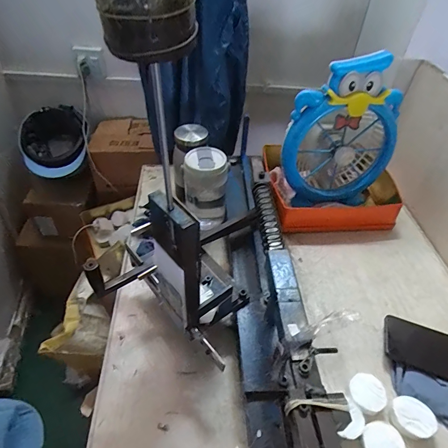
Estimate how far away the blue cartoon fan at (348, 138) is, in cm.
67.4
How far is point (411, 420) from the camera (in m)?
0.42
